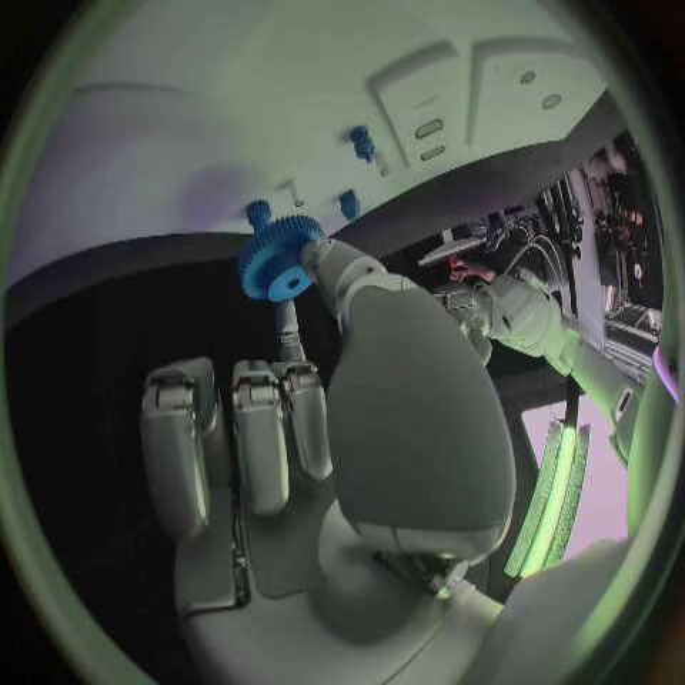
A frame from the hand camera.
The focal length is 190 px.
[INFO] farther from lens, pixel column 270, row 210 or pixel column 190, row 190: pixel column 270, row 210
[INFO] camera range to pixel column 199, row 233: 14 centimeters
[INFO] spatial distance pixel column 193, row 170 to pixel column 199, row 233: 8 centimeters
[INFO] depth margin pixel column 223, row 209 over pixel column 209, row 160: 5 centimeters
